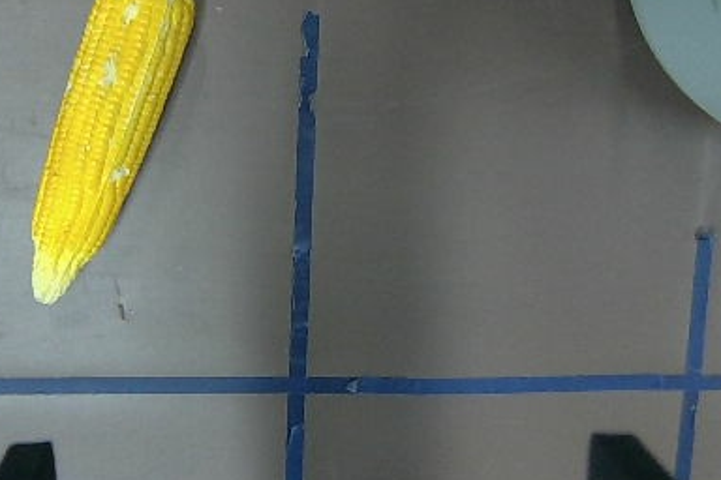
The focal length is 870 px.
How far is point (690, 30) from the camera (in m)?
0.44
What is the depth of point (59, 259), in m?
0.46
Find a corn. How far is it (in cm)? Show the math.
Position in the image: (139, 23)
Opposite edges: (57, 122), (144, 153)
Apparent span = √((144 − 57)² + (153 − 122)²) = 92 px
Actual span ≈ 4.7 cm
Distance from the camera = focal length × actual span ÷ apparent span = 870 × 4.7 ÷ 92 = 44.4 cm
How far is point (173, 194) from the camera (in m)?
0.49
